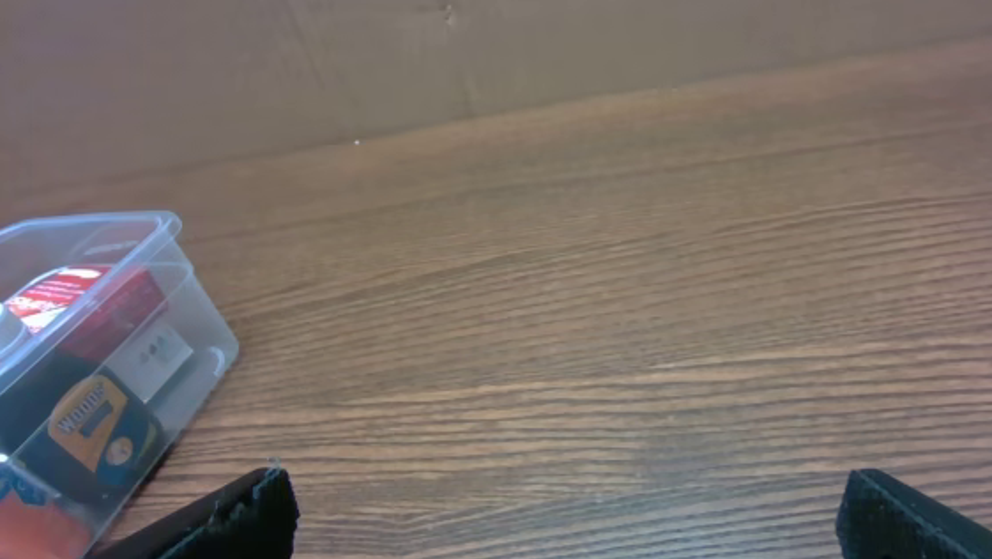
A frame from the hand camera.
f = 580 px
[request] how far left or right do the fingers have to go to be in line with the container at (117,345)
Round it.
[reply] 23 cm to the left to line up with the container at (117,345).
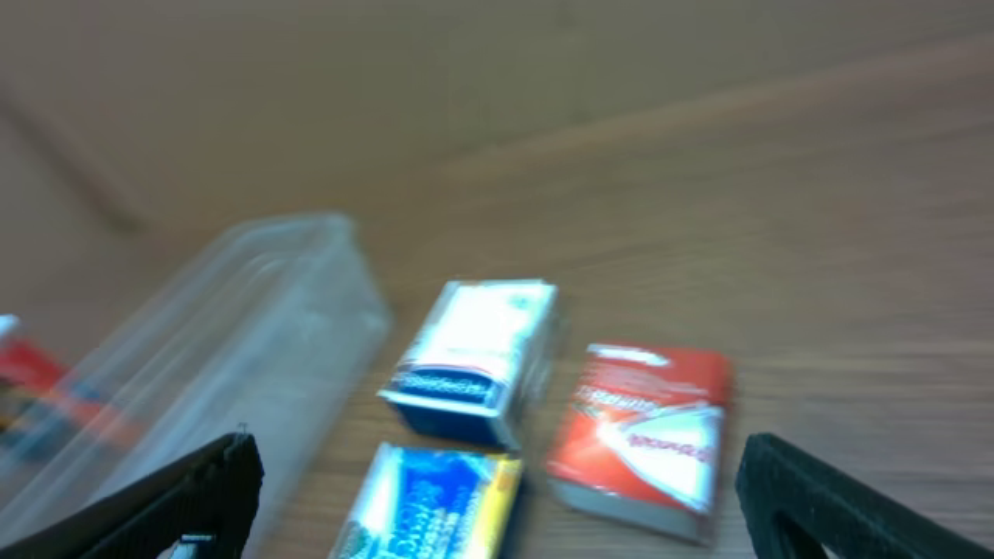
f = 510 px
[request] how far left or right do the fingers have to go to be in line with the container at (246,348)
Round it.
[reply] 15 cm to the left to line up with the container at (246,348).
